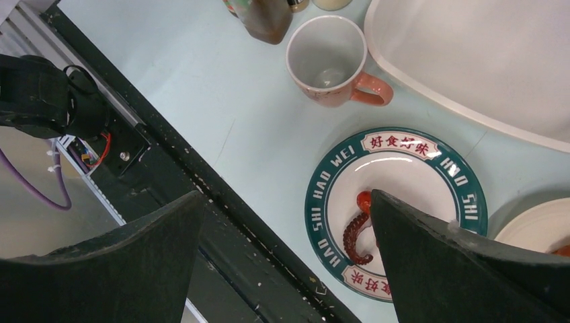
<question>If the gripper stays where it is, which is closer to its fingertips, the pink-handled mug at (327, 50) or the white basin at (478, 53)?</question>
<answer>The pink-handled mug.</answer>
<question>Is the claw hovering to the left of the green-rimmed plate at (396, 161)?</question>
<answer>Yep.</answer>
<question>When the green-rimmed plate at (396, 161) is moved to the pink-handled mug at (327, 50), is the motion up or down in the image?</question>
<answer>Up.</answer>
